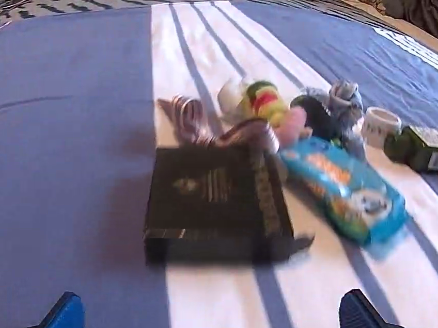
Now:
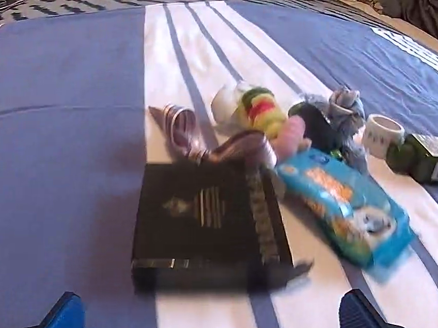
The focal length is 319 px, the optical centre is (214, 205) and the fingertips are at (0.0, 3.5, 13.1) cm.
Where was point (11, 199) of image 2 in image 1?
[23, 184]
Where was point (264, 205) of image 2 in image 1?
[267, 184]
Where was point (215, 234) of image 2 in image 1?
[221, 210]
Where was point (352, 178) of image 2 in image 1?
[350, 163]
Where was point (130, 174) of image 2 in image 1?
[140, 158]
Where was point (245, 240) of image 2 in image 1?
[250, 216]
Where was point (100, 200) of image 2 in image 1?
[110, 184]
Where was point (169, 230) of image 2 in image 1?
[179, 206]
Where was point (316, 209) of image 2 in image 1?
[317, 191]
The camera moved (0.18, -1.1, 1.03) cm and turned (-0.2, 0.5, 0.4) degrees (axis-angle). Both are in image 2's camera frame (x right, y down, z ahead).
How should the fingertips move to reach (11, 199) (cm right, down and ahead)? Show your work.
Match in image 1: (23, 184)
Lens distortion: too large to triangulate
Depth ≈ 17.3 cm
Right of the camera ≈ -12.9 cm
Down from the camera ≈ -0.4 cm
Offset = (right, down, depth) - fingertips = (-12.9, -0.4, 17.3) - (0.0, 3.5, 13.1) = (-12.9, -3.9, 4.2) cm
If I closed now, would that point be between the fingertips? no
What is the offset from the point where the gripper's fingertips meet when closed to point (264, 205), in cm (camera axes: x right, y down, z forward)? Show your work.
Match in image 1: (267, 184)
Lens distortion: small
With the camera's turn undone = (267, 184) rotated by (0.2, -0.5, -0.4) degrees = (264, 183)
Shift in y = 183 - 205 = -22 px
Pixels from centre = 183 - 205 = -22 px
Depth = (focal length · move down - pixels from centre · move ahead) / shift = (319 · (-1.1) - (-22) · 1.03) / (-22) = (-350.9 - (-22.66)) / (-22) = -328.24 / (-22) = 14.9 cm
Right of the camera = (x - centre x) · depth / focal length = (264 - 214) · 14.9 / 319 = 2.3 cm
Down from the camera = (y - centre y) · depth / focal length = (205 - 205) · 14.9 / 319 = 0.0 cm
Offset = (right, down, depth) - fingertips = (2.3, 0.0, 14.9) - (0.0, 3.5, 13.1) = (2.3, -3.5, 1.8) cm
If I closed now, would that point be between the fingertips? no
